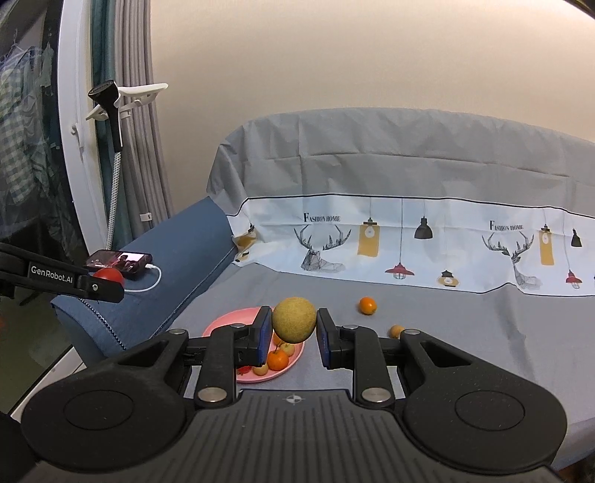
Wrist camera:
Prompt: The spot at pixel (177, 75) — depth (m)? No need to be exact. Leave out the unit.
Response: 0.98

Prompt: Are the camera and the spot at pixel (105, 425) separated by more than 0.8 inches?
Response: Yep.

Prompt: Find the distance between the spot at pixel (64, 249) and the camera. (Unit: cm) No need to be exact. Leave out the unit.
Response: 158

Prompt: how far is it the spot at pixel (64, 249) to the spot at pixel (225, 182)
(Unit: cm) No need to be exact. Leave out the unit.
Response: 168

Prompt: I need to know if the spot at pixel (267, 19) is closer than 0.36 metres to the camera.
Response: Nope.

